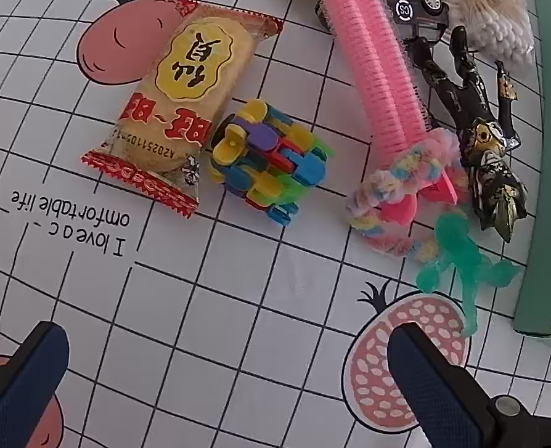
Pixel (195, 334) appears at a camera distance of 15.5cm.
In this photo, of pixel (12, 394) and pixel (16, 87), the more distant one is pixel (16, 87).
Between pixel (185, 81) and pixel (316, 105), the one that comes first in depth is pixel (185, 81).
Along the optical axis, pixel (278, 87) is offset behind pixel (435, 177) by 4.7cm.
